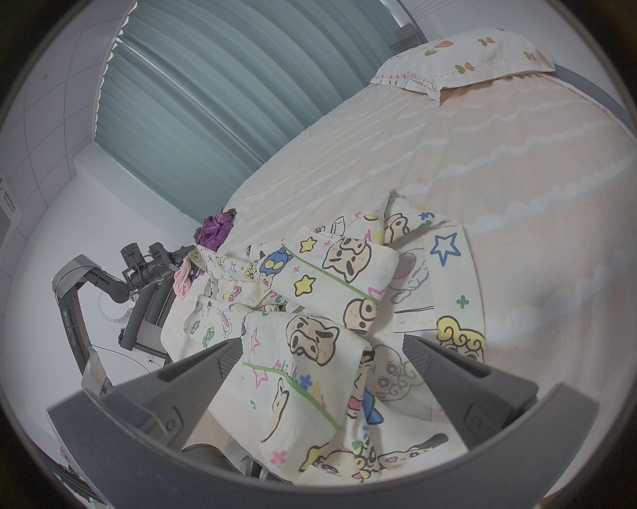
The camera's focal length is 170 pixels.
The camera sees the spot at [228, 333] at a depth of 24.0 cm.
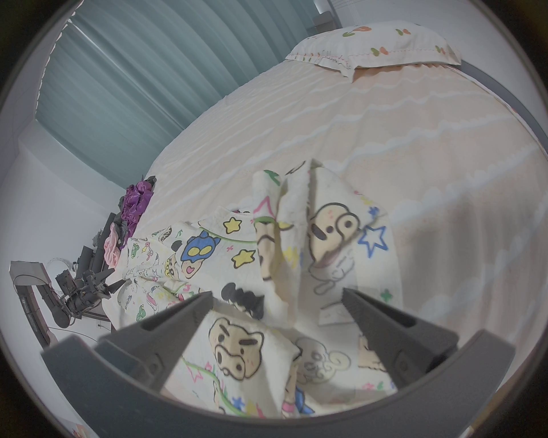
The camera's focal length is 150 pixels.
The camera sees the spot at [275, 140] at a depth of 22.5 cm.
